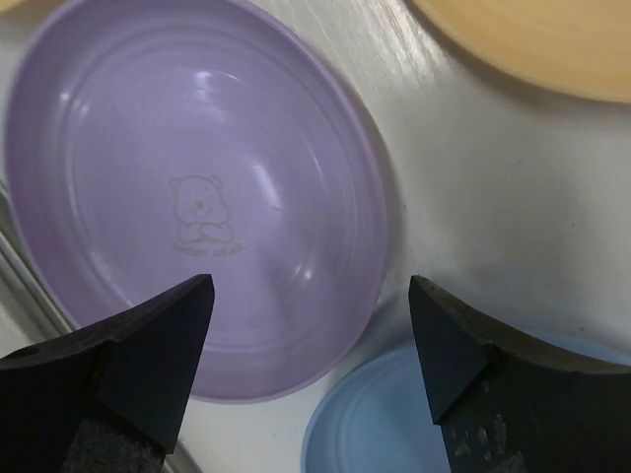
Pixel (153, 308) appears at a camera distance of 4in.
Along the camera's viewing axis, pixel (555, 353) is 3in out.
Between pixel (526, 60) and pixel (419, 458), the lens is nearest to pixel (526, 60).
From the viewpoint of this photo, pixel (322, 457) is 8in away.
